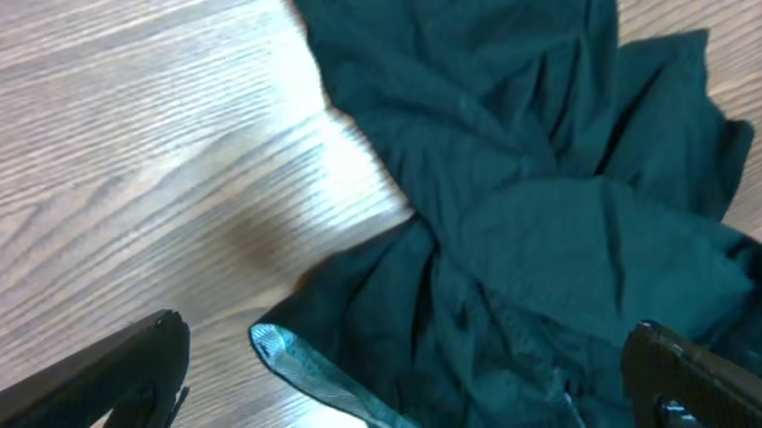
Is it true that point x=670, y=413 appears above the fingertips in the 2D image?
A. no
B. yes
A
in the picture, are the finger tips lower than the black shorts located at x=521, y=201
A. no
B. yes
B
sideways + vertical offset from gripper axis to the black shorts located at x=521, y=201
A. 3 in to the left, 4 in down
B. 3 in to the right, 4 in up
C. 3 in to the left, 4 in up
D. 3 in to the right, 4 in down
D
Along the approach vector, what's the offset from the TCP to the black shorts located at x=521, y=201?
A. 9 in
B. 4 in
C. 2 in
A
